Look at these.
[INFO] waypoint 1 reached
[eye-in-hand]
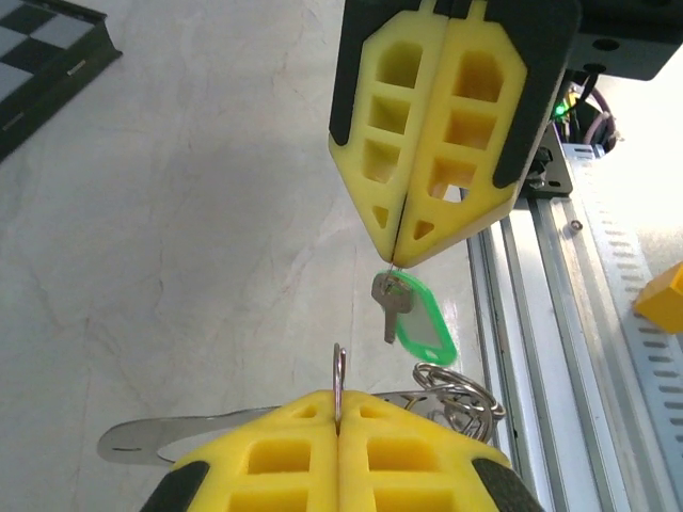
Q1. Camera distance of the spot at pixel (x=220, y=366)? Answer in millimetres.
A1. 282 mm

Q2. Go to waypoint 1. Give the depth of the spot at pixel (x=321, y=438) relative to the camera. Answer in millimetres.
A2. 70 mm

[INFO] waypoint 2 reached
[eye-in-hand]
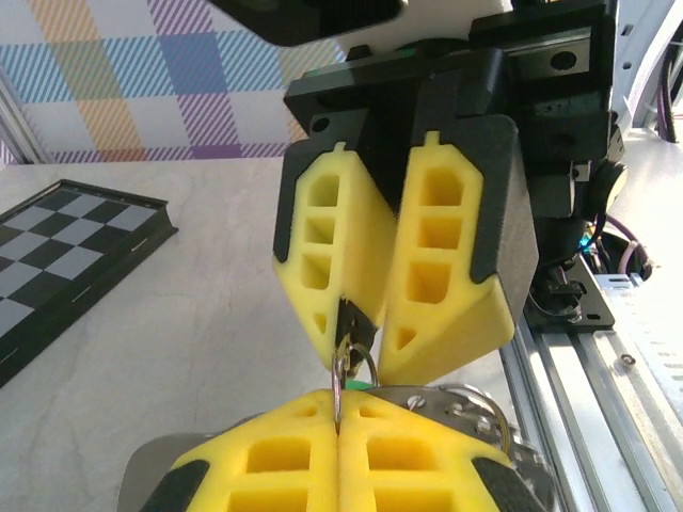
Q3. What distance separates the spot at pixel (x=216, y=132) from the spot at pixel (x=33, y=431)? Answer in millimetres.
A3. 520 mm

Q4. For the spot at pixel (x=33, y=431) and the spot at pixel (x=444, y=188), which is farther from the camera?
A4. the spot at pixel (x=33, y=431)

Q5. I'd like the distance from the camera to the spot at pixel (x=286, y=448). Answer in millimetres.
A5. 72 mm

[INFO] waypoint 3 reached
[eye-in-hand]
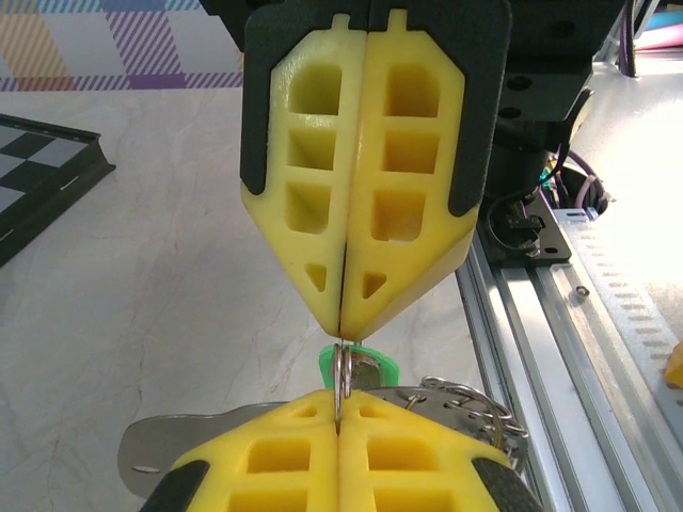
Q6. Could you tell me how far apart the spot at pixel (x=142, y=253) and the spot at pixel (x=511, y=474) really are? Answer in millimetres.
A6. 372 mm

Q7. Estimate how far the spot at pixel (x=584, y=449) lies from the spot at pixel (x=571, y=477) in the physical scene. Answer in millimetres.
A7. 21 mm

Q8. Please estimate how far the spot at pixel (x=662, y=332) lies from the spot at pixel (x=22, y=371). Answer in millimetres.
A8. 470 mm

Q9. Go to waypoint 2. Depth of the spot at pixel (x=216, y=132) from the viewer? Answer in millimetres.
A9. 708 mm

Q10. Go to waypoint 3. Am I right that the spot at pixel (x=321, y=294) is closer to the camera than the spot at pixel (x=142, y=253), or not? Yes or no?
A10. yes

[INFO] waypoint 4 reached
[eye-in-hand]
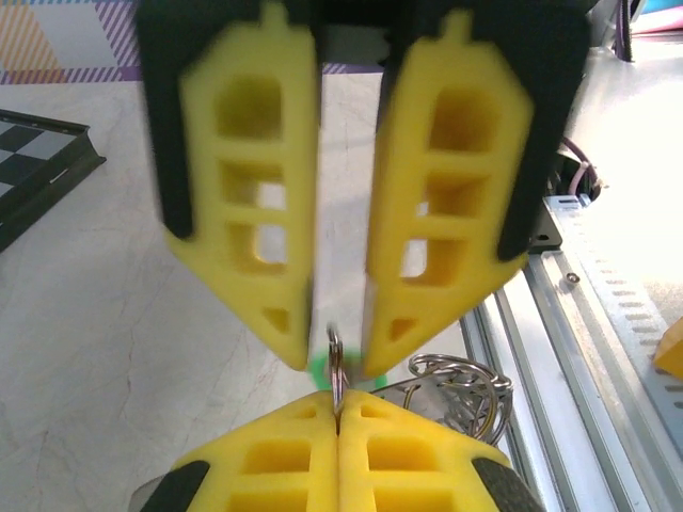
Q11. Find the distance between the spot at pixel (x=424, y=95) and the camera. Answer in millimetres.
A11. 64 mm

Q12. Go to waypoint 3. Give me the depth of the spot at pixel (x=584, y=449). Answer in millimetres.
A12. 257 mm

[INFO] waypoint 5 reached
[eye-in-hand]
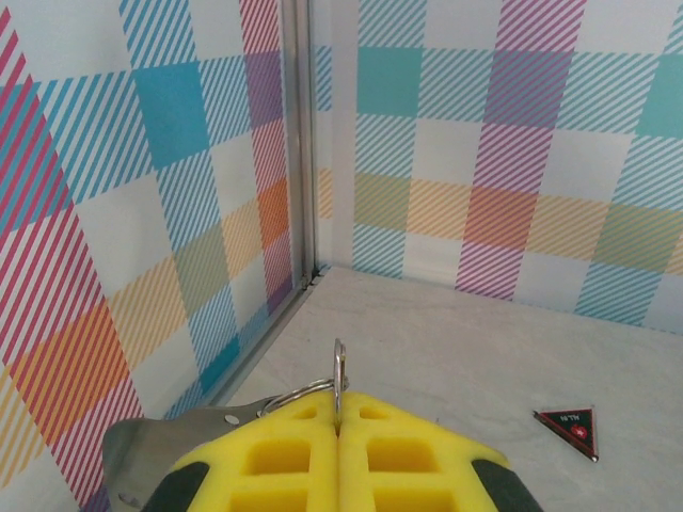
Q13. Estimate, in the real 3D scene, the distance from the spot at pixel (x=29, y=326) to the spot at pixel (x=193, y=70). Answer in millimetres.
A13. 271 mm

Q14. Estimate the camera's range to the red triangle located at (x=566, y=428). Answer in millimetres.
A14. 427 mm

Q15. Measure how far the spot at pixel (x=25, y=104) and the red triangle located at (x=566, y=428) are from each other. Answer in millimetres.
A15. 540 mm

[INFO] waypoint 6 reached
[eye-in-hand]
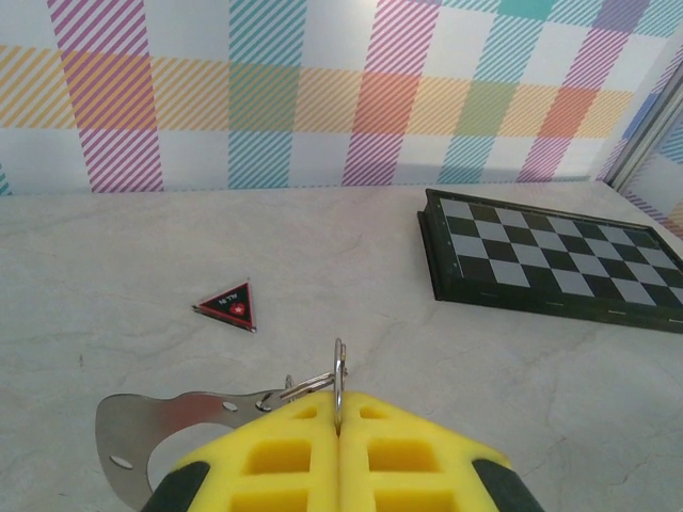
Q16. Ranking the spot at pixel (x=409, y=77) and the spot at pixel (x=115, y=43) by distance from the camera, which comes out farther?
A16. the spot at pixel (x=409, y=77)

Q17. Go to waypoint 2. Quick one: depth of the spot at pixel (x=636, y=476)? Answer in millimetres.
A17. 268 mm

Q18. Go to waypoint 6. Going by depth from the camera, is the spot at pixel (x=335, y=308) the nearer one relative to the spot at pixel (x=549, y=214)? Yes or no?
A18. yes

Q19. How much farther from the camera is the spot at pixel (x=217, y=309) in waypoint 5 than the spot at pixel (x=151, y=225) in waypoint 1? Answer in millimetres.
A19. 193 mm

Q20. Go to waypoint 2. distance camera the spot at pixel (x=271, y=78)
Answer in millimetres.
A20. 642 mm

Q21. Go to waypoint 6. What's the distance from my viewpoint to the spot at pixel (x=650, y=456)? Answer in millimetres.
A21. 380 mm

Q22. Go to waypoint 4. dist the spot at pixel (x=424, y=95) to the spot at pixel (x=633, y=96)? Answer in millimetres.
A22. 612 mm

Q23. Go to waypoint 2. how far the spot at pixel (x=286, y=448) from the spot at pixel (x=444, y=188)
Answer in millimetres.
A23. 71 mm

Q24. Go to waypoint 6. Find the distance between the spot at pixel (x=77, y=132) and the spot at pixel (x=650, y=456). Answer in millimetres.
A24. 689 mm

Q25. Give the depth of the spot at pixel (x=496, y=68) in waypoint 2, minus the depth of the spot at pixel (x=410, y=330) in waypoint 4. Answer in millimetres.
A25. 22 mm

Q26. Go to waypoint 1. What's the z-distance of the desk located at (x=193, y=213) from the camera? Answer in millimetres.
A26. 342 mm

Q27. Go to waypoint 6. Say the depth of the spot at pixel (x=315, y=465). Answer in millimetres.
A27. 63 mm

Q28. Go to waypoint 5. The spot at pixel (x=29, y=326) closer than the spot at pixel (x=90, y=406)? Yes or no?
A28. yes

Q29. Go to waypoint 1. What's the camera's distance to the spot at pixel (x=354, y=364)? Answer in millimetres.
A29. 289 mm

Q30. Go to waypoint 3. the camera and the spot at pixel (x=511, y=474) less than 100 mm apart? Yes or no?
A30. yes

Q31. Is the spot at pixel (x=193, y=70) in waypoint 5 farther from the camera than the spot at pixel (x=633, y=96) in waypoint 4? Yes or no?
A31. no

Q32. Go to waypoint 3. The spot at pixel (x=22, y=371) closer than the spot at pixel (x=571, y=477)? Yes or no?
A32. no

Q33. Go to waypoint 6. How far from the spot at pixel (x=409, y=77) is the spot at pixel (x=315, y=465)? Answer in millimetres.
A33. 599 mm

